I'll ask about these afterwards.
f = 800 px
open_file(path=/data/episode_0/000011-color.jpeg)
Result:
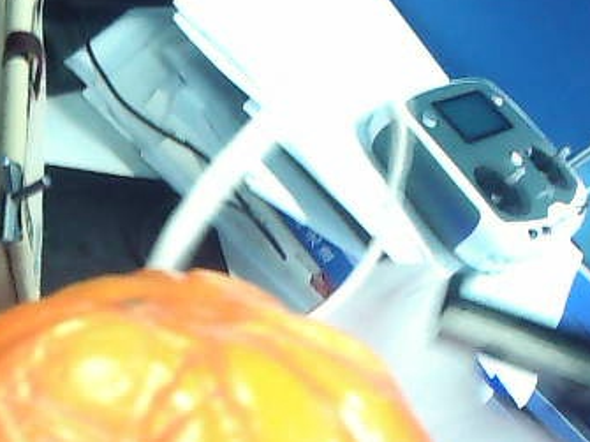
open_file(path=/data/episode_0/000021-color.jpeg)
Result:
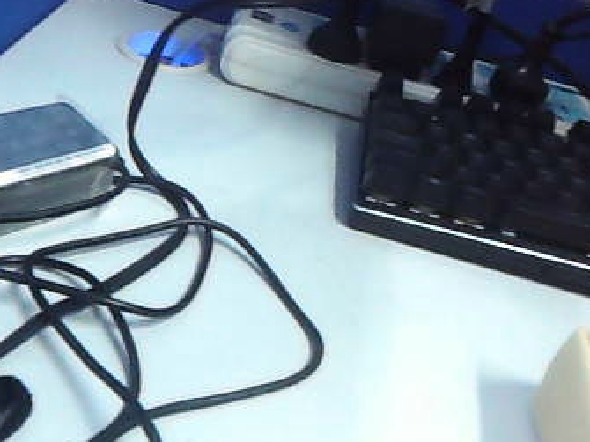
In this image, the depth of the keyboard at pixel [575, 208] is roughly 17.2 inches.
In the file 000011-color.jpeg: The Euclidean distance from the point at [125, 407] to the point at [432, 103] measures 22.9 inches.
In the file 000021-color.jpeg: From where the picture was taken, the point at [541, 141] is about 19.2 inches away.
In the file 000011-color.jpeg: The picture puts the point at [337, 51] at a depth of 26.3 inches.
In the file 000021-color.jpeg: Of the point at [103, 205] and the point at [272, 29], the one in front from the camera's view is the point at [103, 205].
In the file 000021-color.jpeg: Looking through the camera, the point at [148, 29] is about 23.5 inches away.
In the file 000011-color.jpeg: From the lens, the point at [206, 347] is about 3.3 inches away.
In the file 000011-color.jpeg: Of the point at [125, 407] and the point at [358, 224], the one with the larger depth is the point at [358, 224].
